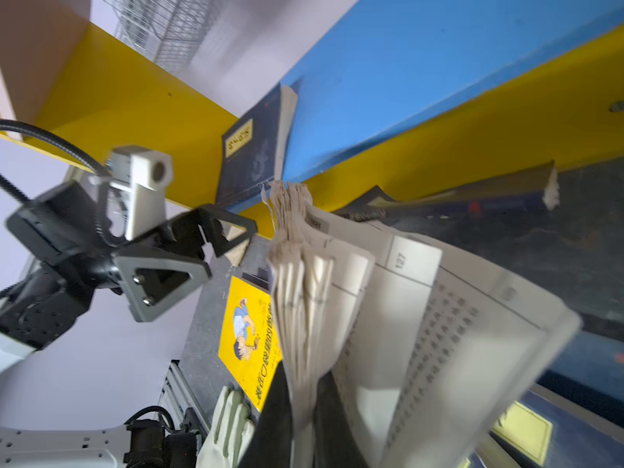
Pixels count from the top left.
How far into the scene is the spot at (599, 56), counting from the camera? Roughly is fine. Maybe 0.24 meters.
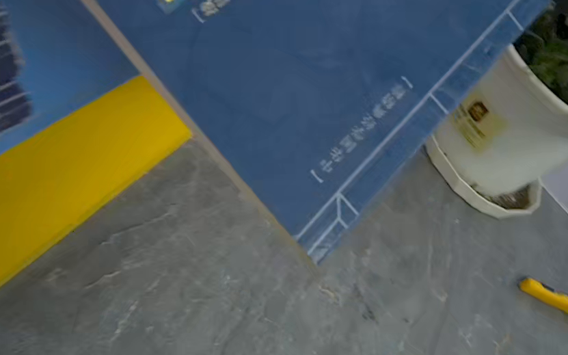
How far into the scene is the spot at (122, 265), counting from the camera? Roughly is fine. Maybe 0.32 meters.
